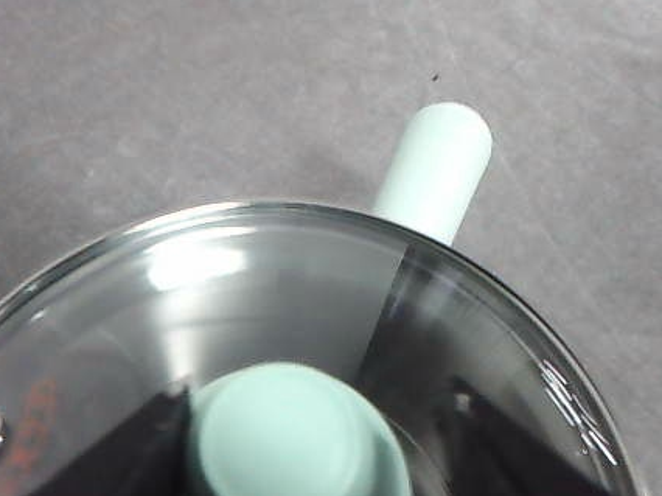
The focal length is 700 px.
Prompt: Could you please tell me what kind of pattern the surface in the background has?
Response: The background surface has a faint, mottled pattern.

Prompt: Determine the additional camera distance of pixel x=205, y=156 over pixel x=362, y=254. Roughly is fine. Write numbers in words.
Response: one hundred ninety-seven millimetres

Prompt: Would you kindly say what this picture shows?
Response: The picture shows a clear, round lid with a mint green knob, with a matching mint green handle sticking out from beyond its rim.

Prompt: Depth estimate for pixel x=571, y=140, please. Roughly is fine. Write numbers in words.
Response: four hundred fourteen millimetres

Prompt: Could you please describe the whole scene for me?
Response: A round, see-through lid with a pale green knob fills the lower part of the view, and a pale green handle extends past its rim toward the upper right. Bright reflections shine on the glass, and blurry dark shapes appear near the bottom. Everything sits against a plain grey surface.

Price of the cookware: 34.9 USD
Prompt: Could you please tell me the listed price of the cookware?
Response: The listed price of the cookware is 34.9 USD.

